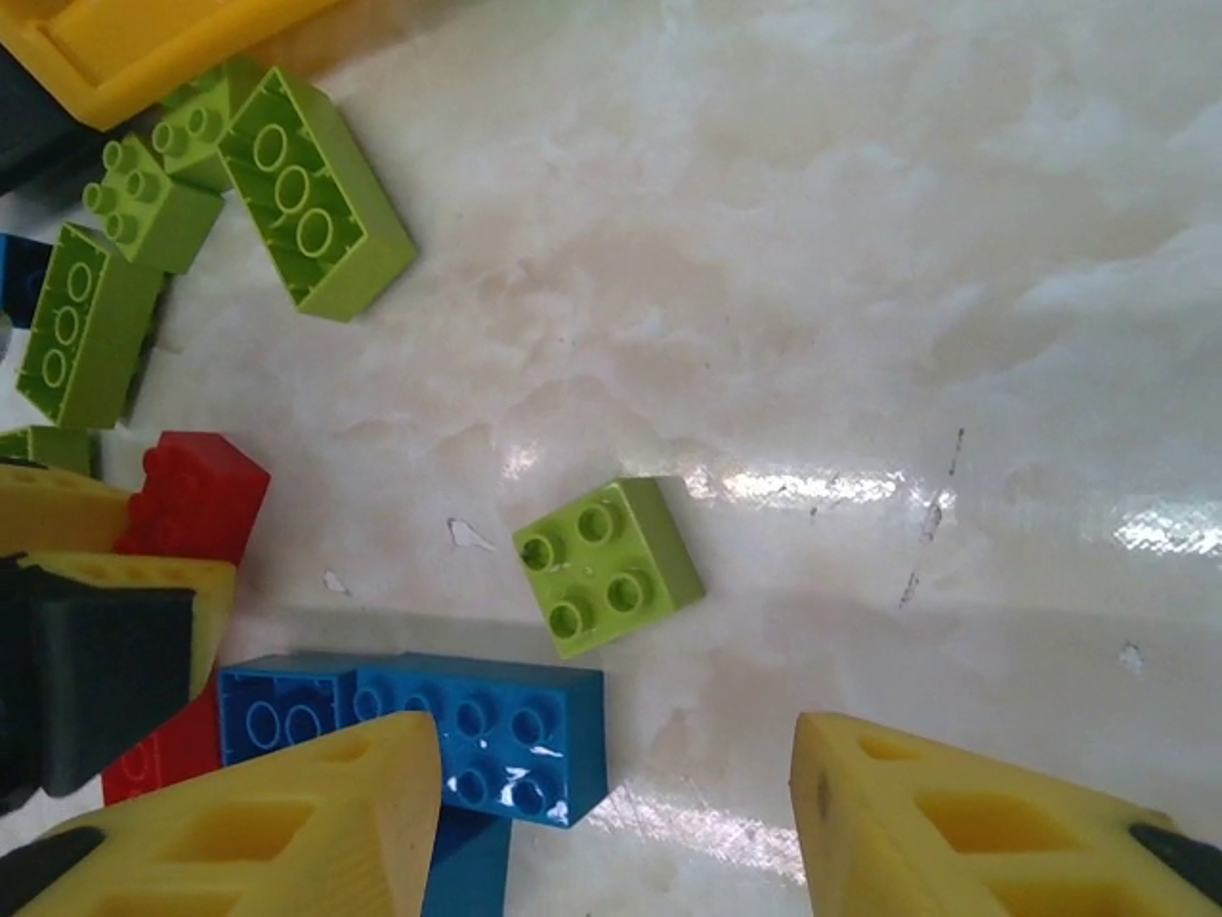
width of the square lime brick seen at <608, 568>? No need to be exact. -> About 36 mm.
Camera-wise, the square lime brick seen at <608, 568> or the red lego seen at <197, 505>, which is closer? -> The square lime brick.
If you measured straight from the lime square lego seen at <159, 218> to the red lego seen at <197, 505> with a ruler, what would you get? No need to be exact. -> About 94 mm.
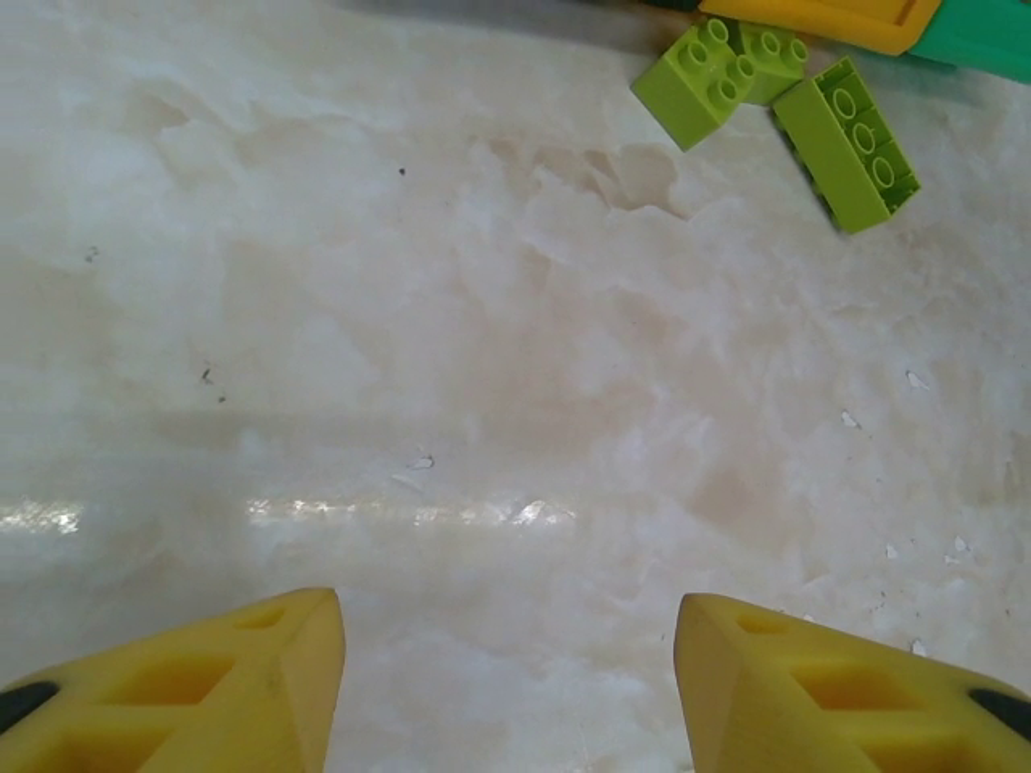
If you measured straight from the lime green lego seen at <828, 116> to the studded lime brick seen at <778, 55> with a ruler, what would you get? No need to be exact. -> About 31 mm.
